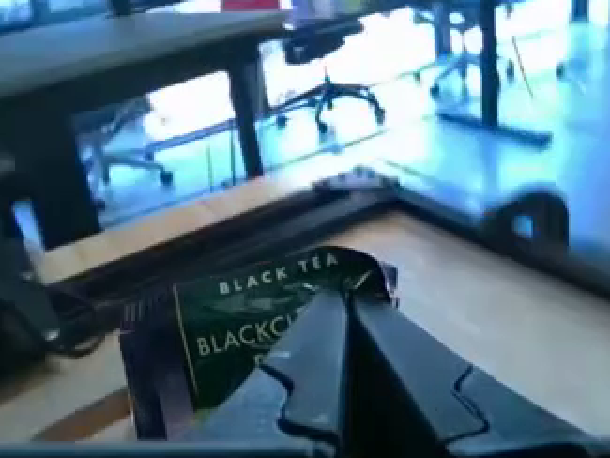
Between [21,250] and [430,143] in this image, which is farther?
[430,143]

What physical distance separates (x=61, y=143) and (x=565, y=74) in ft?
12.148

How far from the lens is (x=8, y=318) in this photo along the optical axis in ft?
1.371

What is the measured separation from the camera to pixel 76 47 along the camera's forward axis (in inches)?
31.89

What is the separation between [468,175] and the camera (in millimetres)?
2760

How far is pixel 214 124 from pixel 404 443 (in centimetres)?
343.8

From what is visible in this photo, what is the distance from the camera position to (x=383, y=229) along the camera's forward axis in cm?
54.3

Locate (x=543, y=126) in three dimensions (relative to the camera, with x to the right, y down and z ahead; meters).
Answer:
(1.233, -0.531, 3.169)

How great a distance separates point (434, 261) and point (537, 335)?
11.3cm

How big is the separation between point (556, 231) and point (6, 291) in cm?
40.1

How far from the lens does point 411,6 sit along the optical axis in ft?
8.217

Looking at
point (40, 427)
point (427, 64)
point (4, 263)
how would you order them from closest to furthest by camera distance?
point (40, 427), point (4, 263), point (427, 64)

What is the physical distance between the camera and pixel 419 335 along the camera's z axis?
86mm

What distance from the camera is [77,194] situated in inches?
30.01

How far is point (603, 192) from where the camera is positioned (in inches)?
96.93

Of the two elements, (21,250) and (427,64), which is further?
(427,64)

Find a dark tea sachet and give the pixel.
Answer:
[246,331]

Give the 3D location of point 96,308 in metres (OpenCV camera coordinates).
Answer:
(-0.154, 0.059, 0.452)
